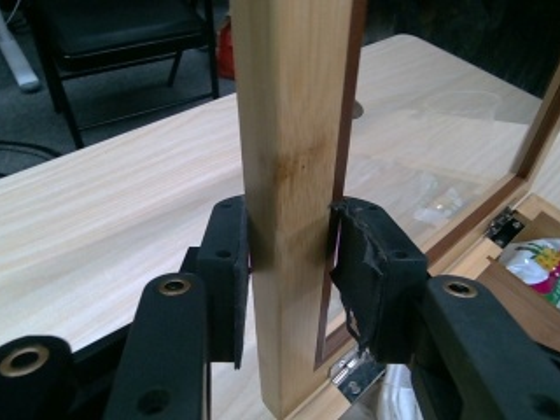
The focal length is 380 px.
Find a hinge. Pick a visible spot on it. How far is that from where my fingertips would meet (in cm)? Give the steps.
Where the fingertips would meet: pixel (296, 235), depth: about 11.4 cm
Hinge: pixel (504, 226), depth: about 23.5 cm
Ahead = object depth - fingertip depth = 23.5 - 11.4 = 12.1 cm
Right of the fingertips: about 14.0 cm
Down from the fingertips: about 0.3 cm
Straight-line distance = sqrt(ahead^2 + right^2 + down^2) = sqrt(12.1^2 + 14.0^2 + 0.3^2) = 18.5 cm
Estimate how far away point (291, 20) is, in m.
0.07
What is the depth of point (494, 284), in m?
0.21
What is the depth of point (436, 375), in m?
0.07
